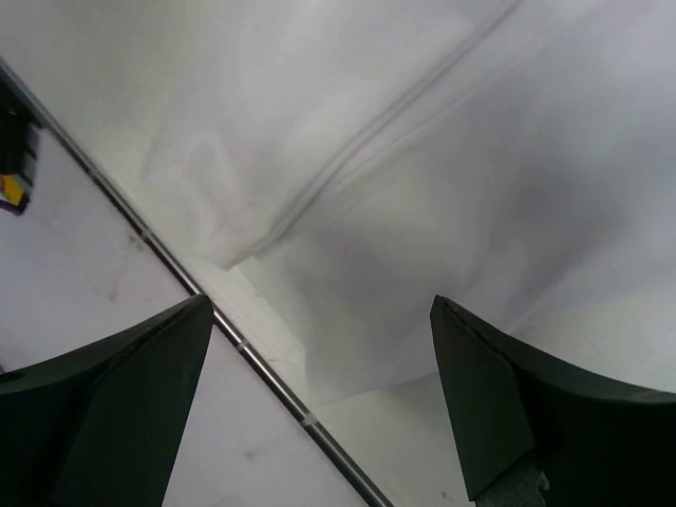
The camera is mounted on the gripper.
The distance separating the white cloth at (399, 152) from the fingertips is seven centimetres.
